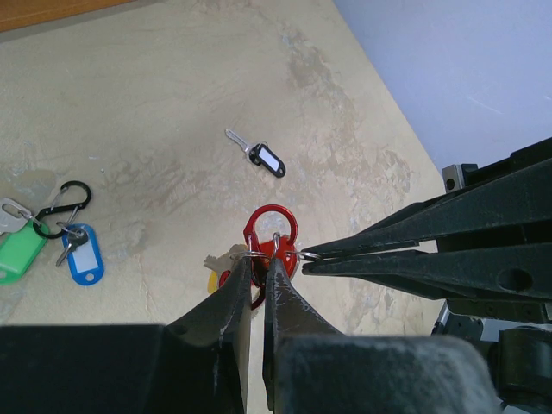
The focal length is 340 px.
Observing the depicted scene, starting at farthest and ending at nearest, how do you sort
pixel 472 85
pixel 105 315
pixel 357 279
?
pixel 472 85 → pixel 357 279 → pixel 105 315

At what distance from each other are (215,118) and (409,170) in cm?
33.8

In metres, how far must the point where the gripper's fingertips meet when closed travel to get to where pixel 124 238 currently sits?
0.18

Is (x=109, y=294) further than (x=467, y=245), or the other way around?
(x=109, y=294)

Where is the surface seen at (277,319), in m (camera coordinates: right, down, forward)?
(-0.001, 0.026, 0.080)

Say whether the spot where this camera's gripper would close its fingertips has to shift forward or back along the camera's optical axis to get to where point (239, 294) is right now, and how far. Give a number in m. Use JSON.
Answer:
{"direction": "back", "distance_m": 0.050}

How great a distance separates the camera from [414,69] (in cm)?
55.1

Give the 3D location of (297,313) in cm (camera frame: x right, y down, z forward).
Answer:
(0.4, 2.6, 8.4)

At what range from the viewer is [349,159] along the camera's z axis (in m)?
0.47

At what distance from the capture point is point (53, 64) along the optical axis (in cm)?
27.9

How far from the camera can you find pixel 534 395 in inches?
14.26

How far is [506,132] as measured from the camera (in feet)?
1.73

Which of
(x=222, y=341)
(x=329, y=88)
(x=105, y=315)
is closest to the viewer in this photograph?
(x=222, y=341)

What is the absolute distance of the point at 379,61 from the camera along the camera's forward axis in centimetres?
56.9

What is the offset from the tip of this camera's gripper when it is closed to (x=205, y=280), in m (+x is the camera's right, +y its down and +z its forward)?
(-0.061, 0.041, 0.163)

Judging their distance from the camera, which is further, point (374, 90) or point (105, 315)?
point (374, 90)

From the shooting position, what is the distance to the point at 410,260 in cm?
13.1

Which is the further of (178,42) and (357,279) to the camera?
(357,279)

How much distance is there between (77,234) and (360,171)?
0.35 meters

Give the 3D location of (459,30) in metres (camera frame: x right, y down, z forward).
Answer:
(0.262, -0.262, 0.485)

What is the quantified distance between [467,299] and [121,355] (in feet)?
0.56

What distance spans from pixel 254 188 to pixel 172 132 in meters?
0.10

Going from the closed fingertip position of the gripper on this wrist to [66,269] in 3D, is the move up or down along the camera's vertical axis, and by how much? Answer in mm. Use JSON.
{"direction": "down", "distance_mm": 20}

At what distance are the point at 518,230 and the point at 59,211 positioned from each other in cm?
28.7

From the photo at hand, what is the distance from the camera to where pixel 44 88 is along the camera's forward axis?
0.27 metres

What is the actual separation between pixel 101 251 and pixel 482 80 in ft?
1.83

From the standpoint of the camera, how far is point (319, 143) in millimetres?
439
